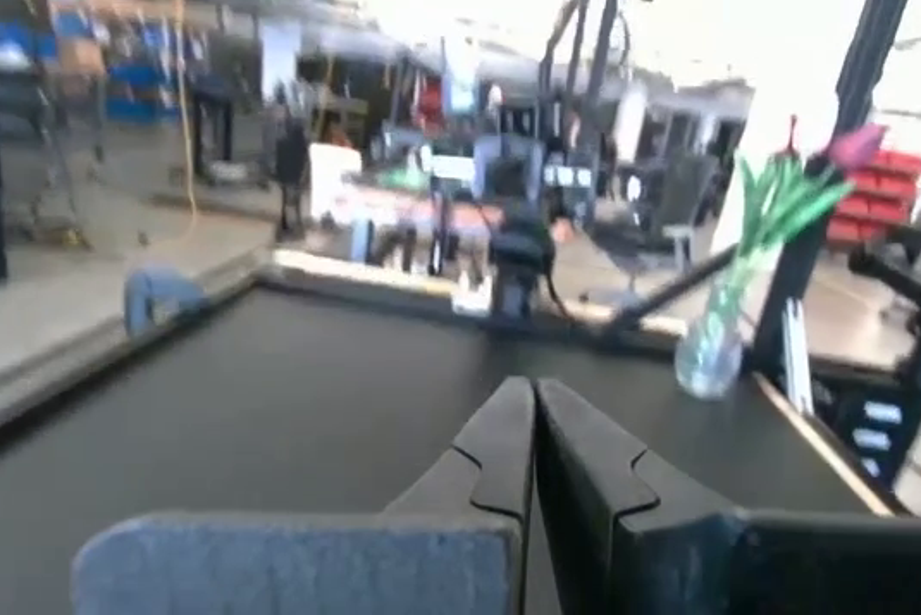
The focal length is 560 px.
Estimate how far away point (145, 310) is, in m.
0.65
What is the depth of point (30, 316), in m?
2.48
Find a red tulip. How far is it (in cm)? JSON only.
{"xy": [851, 150], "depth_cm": 53.0}
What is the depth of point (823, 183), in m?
0.56
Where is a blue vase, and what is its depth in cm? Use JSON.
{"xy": [710, 348], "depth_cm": 65.5}
